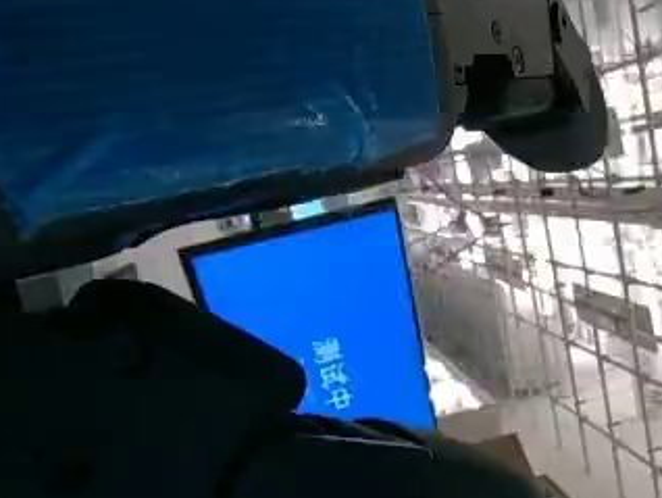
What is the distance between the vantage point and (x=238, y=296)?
135.6 centimetres

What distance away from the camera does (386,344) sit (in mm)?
1389

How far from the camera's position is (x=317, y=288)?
136.6 centimetres

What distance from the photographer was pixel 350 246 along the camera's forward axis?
4.465 ft

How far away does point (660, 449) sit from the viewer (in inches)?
174.74

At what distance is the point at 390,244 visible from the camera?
4.480 ft

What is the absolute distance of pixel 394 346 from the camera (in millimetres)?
1390

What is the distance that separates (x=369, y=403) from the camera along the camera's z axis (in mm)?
1403
